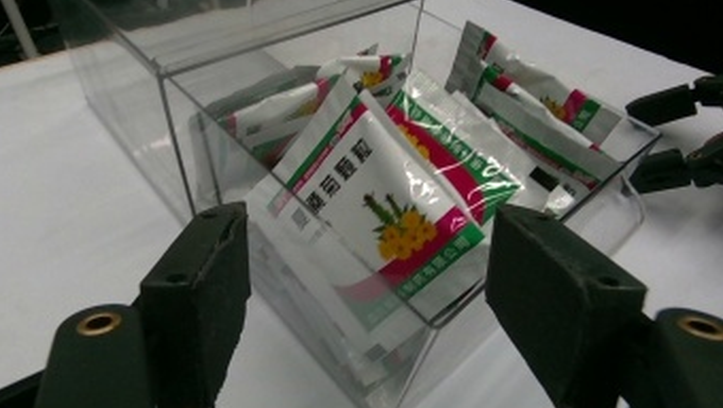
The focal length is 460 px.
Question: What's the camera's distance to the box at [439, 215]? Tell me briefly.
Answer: The box at [439, 215] is at a depth of 148 mm.

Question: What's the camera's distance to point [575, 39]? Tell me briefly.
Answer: Point [575, 39] is at a depth of 488 mm.

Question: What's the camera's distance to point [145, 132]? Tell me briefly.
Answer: Point [145, 132] is at a depth of 232 mm.

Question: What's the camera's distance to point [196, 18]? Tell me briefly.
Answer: Point [196, 18] is at a depth of 357 mm.

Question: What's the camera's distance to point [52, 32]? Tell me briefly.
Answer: Point [52, 32] is at a depth of 1659 mm.

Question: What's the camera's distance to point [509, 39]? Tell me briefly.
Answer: Point [509, 39] is at a depth of 479 mm.

